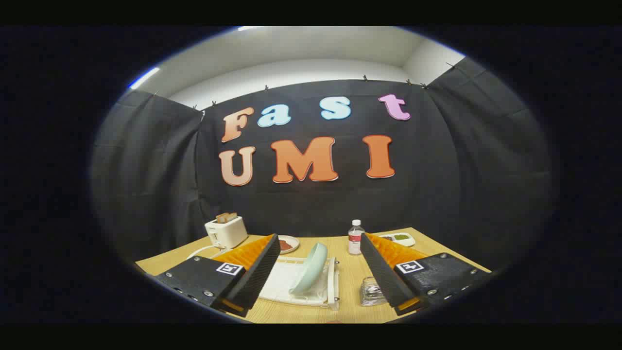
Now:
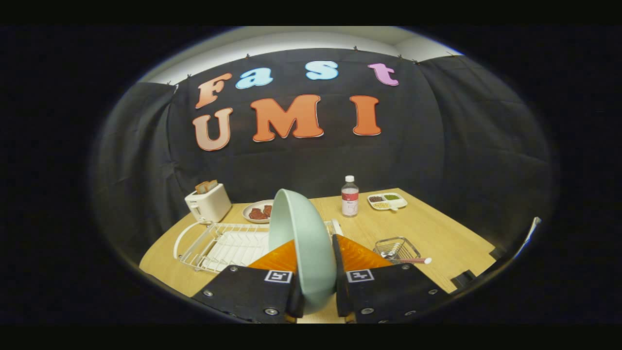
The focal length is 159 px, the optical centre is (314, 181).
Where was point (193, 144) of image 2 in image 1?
[219, 176]
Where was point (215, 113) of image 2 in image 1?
[240, 150]
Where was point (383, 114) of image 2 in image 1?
[396, 154]
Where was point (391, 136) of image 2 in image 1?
[404, 177]
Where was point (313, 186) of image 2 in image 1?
[326, 226]
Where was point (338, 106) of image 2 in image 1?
[352, 148]
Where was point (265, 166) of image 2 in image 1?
[282, 204]
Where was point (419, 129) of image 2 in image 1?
[433, 166]
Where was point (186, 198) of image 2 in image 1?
[206, 224]
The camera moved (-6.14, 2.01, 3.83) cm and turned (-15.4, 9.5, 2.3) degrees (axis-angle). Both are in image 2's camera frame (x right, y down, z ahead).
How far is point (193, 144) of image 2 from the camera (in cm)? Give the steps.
Match in image 1: (219, 176)
Lens distortion: too large to triangulate
Depth ≈ 74.0 cm
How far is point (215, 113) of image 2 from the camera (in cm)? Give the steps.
Match in image 1: (240, 150)
Lens distortion: too large to triangulate
Depth ≈ 69.3 cm
